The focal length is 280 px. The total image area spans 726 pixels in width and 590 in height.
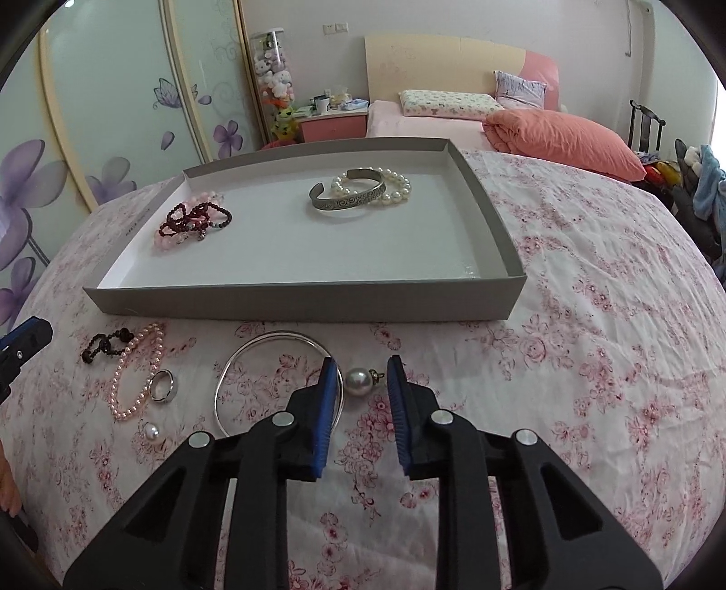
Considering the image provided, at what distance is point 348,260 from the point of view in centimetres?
18.3

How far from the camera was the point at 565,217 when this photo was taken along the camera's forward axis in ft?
0.672

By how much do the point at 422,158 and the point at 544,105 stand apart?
7.012ft

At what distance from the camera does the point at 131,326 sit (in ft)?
0.532

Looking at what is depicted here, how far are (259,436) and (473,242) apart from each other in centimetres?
17.5

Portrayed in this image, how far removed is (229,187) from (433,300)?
0.272 m

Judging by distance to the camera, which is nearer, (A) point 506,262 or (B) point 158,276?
(A) point 506,262

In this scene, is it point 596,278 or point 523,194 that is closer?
point 596,278

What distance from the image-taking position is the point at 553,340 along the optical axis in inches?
5.14

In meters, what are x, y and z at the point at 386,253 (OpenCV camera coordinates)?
(0.016, -0.028, 0.185)

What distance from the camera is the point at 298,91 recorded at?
165.6 centimetres

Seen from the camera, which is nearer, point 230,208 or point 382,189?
point 382,189

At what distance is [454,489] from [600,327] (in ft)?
0.510

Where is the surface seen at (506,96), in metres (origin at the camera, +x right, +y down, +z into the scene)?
(1.002, -1.378, 1.389)

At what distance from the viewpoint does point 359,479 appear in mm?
99

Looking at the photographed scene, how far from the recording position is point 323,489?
0.097 meters

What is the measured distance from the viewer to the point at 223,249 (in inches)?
8.12
